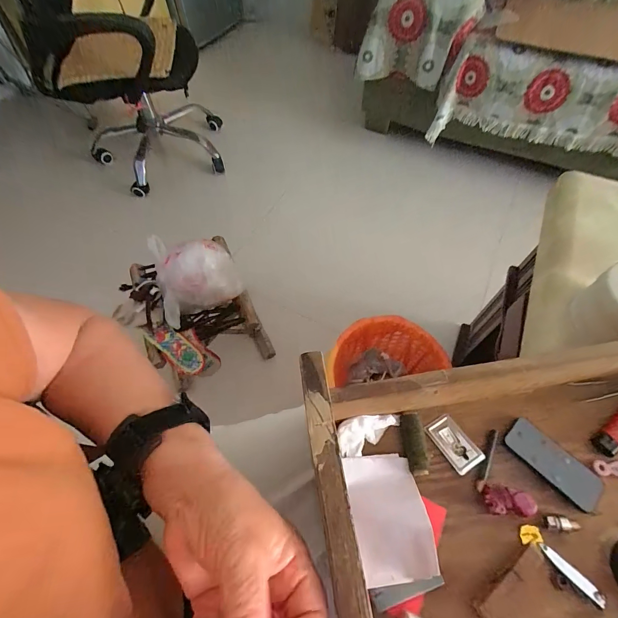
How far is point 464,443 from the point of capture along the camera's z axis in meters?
0.330

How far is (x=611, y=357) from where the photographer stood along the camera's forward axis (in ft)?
0.947

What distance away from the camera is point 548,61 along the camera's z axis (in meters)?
1.061

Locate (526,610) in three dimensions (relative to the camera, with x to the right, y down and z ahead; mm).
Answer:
(173, 241, 263)

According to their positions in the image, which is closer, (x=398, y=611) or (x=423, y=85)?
(x=398, y=611)

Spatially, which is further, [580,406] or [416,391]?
[580,406]

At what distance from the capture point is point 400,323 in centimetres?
74.1

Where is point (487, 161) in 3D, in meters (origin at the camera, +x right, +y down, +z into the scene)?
(0.739, -0.609, 1.347)

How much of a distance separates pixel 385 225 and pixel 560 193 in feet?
3.731

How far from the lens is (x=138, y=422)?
238mm

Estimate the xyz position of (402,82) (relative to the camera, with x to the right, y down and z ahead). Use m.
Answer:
(0.382, -0.925, 1.330)

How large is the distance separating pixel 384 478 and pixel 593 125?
4.613 ft

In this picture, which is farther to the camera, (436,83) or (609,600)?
(436,83)

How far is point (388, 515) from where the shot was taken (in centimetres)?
28.9

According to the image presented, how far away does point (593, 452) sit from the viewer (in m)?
0.327

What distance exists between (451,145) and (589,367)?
1339 mm

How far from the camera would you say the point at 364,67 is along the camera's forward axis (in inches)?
56.70

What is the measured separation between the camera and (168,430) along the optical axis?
0.238 metres

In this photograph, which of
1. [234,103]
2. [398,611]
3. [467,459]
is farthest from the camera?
[234,103]

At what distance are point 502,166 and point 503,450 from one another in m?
1.365

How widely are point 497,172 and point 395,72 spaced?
1.949 feet

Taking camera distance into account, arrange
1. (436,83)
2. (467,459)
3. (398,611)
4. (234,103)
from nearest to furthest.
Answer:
(398,611)
(467,459)
(234,103)
(436,83)

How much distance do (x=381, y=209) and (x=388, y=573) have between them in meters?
1.585
